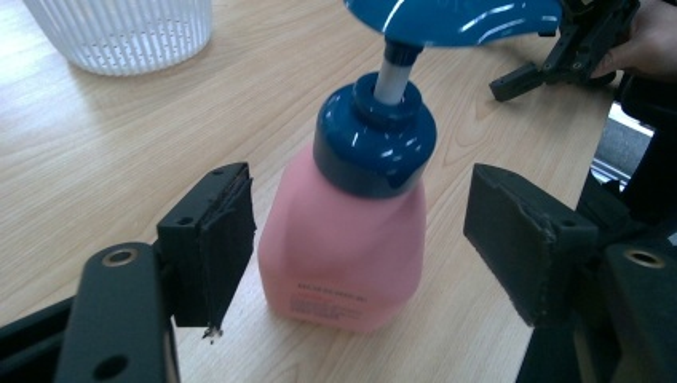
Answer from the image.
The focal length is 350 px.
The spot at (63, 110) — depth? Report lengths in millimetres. 255
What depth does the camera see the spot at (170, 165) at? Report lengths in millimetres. 240
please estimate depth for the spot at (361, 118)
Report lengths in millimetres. 96
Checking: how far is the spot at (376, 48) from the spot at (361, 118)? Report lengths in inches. 11.4
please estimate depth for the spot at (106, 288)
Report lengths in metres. 0.062
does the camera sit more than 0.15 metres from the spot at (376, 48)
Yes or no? yes
